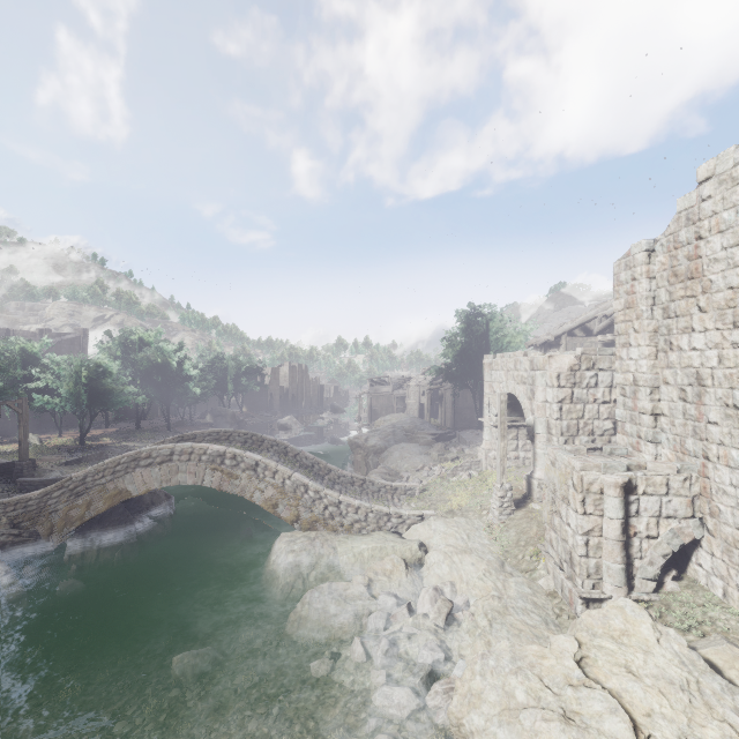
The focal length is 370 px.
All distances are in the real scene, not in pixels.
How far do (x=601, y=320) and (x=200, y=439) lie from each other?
30991mm

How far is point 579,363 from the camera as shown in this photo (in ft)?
46.9

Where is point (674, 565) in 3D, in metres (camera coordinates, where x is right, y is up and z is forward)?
(7.48, -4.80, 9.05)

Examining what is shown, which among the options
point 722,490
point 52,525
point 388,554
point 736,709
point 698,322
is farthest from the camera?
point 52,525

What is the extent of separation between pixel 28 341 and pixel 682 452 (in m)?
47.2

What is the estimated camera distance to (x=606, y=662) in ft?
18.6

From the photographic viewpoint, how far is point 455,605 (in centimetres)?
1038

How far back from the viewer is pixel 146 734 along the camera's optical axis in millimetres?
7969

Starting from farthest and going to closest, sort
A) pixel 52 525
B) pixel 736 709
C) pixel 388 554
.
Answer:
1. pixel 52 525
2. pixel 388 554
3. pixel 736 709

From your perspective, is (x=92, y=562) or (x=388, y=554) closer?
(x=388, y=554)

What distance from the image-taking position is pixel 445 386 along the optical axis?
49.8 m

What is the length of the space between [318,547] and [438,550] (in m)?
4.55

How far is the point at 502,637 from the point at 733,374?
7583mm

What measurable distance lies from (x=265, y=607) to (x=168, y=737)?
170 inches

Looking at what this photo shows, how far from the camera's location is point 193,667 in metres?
9.61

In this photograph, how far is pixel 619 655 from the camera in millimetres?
5637

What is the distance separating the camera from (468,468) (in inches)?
809

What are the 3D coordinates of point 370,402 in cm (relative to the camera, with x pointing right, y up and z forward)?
(12, -677, 7600)

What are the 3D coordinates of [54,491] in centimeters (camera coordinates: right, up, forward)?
(-1276, -494, 1498)

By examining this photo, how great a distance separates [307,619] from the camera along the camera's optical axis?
1077cm

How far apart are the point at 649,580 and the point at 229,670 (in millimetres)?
10566
